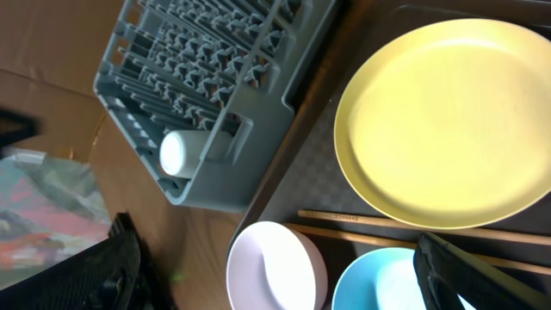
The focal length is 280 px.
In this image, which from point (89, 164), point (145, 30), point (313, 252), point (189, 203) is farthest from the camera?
point (89, 164)

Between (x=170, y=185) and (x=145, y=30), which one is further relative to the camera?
(x=145, y=30)

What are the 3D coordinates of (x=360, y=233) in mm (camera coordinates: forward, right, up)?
(282, 88, -81)

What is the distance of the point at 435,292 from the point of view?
84 mm

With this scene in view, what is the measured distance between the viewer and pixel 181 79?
1.800ft

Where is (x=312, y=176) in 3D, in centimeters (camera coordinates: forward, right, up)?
(33.2, 4.7, -2.8)

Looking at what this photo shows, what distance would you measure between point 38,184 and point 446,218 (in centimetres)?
102.5

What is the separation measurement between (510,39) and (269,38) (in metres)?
0.216

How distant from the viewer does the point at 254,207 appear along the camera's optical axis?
370 millimetres

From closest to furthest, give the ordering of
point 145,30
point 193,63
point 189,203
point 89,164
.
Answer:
point 189,203
point 193,63
point 145,30
point 89,164

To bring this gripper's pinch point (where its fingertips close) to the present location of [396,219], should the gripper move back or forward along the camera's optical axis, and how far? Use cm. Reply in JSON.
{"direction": "forward", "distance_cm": 15.4}

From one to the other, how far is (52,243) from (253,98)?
3.334 feet

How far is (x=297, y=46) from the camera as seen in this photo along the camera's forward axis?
12.72 inches

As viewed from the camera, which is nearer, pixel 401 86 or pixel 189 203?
pixel 401 86

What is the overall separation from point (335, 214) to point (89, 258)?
25.9 cm

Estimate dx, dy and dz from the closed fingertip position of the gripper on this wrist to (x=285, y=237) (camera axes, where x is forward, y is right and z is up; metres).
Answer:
(0.215, 0.014, -0.058)

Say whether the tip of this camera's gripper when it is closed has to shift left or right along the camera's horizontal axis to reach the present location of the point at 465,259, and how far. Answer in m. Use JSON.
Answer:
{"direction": "right", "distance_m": 0.051}

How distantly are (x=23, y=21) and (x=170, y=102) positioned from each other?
0.424 metres

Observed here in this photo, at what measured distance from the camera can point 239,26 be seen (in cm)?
44.9

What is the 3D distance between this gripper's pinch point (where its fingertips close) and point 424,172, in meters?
0.213

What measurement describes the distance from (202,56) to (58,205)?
2.469 feet

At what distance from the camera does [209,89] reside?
0.478 m

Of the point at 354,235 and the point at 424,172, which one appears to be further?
the point at 354,235

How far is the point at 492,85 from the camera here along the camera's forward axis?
233mm

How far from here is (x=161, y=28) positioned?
639mm

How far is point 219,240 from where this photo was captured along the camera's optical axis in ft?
1.359

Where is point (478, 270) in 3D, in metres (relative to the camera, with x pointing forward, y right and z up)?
(0.068, 0.050, -0.029)
